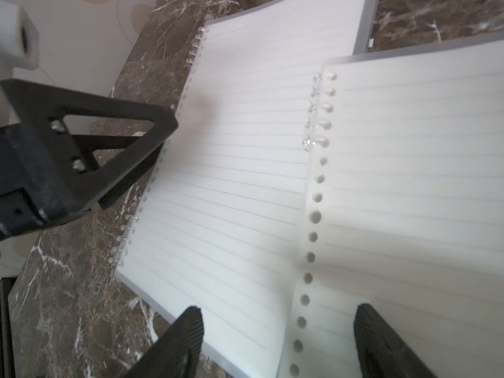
Holding the large lined notebook @ <434, 214> still, which way must the gripper be shifted, right or left as the camera sees it, to end up at the large lined notebook @ <434, 214>?
(1) right
(2) left
Answer:
(1) right
To nudge the page @ <455, 214> with the gripper, which way should the gripper head, right or left, from the camera's view?
(1) right
(2) left
Answer:
(1) right
In an image editor, if I drag the page @ <455, 214> horizontally until it overlaps the gripper, which direction, left or right, do I drag?
(1) right
(2) left
Answer:
(2) left
